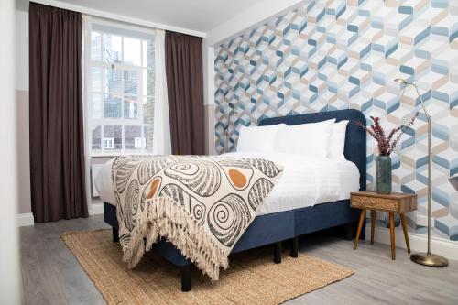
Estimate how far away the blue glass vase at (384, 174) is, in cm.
250.6
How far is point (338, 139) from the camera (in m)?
2.975
